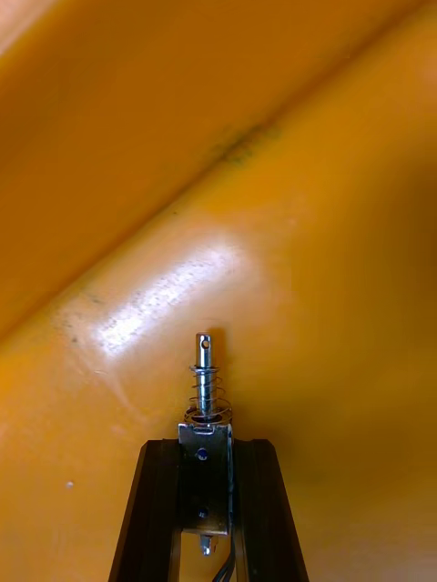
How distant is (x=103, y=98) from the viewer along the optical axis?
0.060 meters

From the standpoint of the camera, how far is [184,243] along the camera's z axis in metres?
0.109

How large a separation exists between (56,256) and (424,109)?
0.105 meters

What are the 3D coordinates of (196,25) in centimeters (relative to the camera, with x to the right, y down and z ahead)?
(-0.2, -4.2, 5.8)

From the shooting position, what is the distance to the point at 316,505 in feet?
0.330

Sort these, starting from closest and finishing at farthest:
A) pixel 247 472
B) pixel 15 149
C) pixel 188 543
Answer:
pixel 15 149, pixel 247 472, pixel 188 543

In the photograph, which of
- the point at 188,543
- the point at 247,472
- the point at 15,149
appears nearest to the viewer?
the point at 15,149

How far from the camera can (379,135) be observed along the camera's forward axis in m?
0.096

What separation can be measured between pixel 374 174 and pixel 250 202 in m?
0.034

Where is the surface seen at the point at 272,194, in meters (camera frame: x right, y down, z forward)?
(0.018, -0.025, 0.102)

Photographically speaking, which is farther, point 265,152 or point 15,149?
point 265,152

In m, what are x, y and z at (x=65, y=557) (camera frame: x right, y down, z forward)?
(-0.049, 0.093, 0.120)

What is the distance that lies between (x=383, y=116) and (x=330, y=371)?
71 mm

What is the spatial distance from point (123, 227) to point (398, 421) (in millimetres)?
93

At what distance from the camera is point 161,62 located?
0.060m

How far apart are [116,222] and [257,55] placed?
0.054m

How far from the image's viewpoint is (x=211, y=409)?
0.329 ft

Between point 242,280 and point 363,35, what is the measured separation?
7.1cm

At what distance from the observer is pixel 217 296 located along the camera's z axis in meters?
0.106

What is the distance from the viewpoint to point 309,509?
10.1cm

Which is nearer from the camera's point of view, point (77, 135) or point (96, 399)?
point (77, 135)

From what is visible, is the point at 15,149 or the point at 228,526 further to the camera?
the point at 228,526

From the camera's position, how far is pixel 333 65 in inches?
3.69
